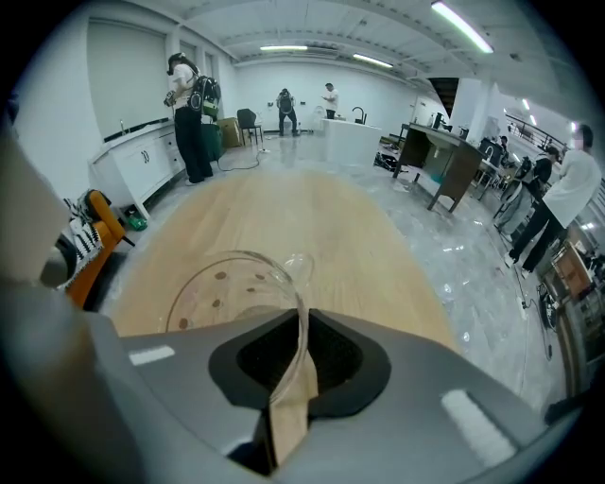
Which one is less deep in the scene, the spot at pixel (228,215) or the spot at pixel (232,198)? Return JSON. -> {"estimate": "spot at pixel (228,215)"}
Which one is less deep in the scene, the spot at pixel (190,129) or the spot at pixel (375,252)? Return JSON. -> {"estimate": "spot at pixel (375,252)"}
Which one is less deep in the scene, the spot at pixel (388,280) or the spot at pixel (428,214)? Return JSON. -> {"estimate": "spot at pixel (388,280)"}
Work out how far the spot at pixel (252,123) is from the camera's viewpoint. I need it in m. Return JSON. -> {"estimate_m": 2.307}
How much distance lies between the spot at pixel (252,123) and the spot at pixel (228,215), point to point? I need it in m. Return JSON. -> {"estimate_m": 3.190}
